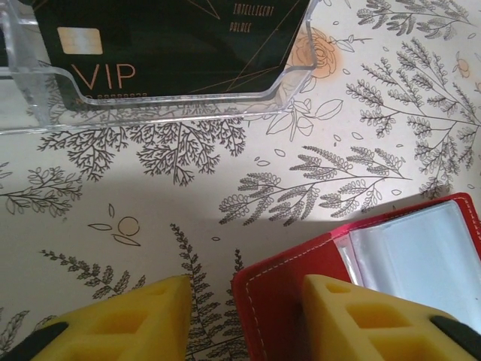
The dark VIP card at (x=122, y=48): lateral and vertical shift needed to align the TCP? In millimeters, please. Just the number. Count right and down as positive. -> [-41, -69]
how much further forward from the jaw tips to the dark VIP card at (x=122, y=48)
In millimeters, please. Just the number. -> 34
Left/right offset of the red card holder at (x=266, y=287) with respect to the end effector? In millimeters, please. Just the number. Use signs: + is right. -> 6
